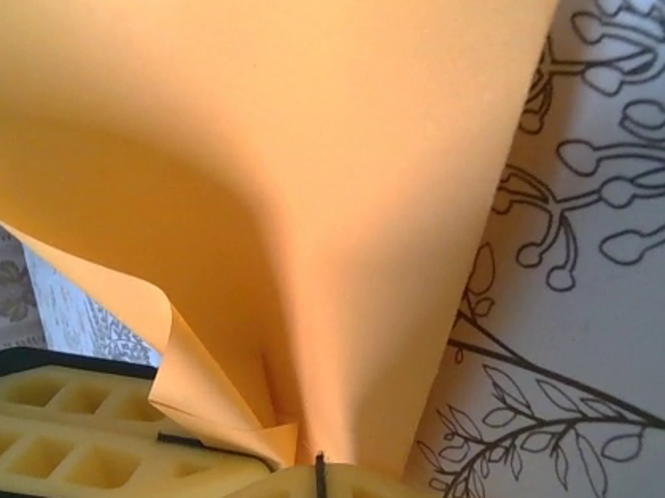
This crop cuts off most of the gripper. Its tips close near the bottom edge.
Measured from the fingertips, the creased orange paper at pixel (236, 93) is 59 millimetres away.
